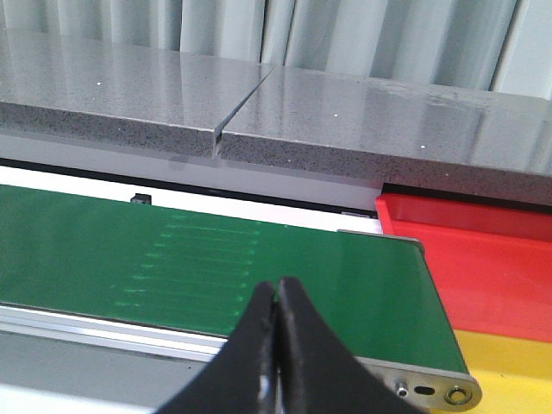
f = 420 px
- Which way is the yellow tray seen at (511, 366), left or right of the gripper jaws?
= right
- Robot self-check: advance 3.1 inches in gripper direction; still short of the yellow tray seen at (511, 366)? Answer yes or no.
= yes
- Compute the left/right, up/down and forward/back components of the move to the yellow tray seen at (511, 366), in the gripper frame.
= right by 7.4 inches / down by 7.0 inches / forward by 7.0 inches
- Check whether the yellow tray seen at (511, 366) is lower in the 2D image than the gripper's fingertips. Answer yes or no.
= yes
